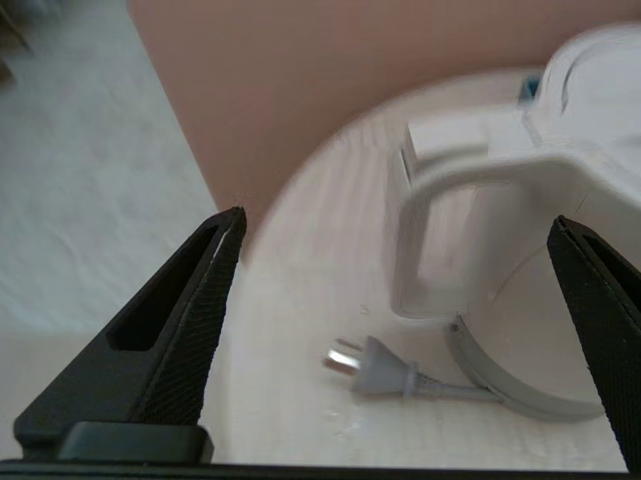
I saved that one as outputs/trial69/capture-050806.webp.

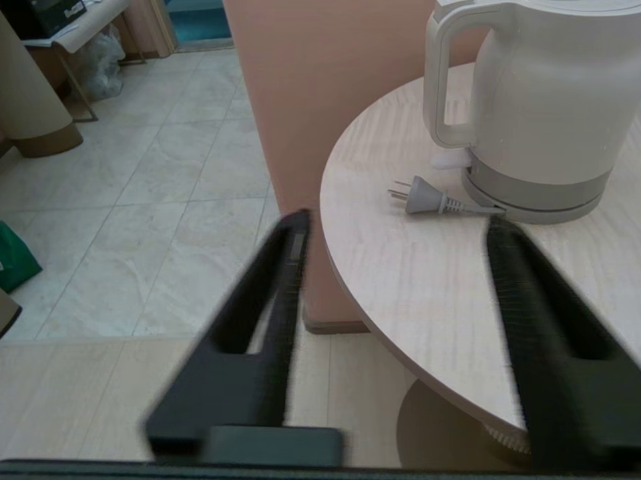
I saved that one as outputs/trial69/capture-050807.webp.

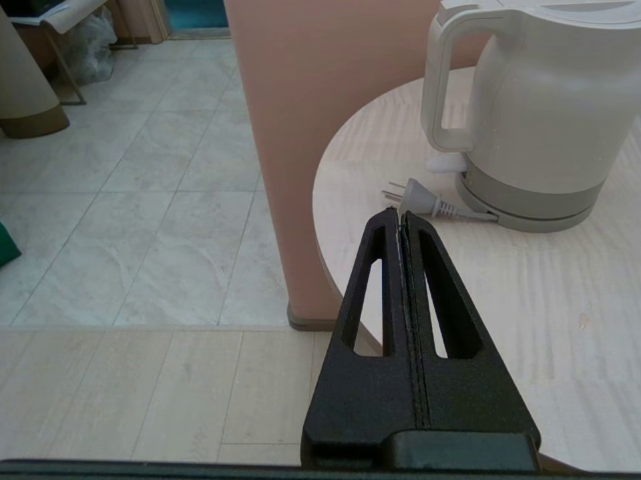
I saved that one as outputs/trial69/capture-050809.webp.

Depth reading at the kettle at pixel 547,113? Approximately 32.9 centimetres
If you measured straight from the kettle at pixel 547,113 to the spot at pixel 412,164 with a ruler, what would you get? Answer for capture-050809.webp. Approximately 17.3 centimetres
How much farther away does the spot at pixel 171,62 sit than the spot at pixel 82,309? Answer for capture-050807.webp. Approximately 121.1 centimetres
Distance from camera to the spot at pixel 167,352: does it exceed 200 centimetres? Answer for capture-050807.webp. Nope
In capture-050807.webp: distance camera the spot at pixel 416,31 Approximately 64.8 centimetres
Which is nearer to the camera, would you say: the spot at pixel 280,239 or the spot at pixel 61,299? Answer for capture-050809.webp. The spot at pixel 280,239
